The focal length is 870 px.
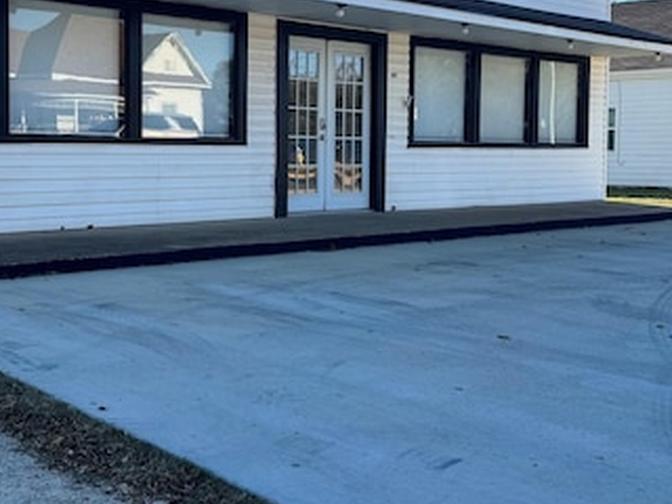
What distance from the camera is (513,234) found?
427 inches

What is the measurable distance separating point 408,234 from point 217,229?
204 centimetres

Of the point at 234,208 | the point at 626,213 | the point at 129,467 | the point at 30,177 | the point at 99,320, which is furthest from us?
the point at 626,213

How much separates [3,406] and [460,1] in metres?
9.57

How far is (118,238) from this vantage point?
8.21m

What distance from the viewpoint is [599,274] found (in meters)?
7.82

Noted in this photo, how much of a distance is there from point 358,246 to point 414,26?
3924mm

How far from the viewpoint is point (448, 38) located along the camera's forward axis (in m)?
12.7

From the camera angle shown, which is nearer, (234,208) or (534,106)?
(234,208)

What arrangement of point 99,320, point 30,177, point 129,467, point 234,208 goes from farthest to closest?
point 234,208 → point 30,177 → point 99,320 → point 129,467

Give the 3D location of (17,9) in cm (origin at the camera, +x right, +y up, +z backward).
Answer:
(-310, 237, -808)

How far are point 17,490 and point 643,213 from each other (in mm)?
11845

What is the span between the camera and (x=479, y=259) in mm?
8543

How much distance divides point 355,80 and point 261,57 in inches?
70.1

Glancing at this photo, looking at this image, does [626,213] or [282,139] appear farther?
[626,213]

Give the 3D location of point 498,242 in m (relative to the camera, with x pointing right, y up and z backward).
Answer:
(1.77, 0.12, -10.00)

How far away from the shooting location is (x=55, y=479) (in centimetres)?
309

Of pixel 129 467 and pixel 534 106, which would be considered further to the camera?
pixel 534 106

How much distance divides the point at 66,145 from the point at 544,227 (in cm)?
608

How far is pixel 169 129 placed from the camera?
965cm

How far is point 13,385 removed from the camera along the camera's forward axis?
12.9 feet

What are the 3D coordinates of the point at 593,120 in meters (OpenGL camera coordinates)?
(4.38, 2.29, -15.58)

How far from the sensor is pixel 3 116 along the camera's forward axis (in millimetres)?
8050
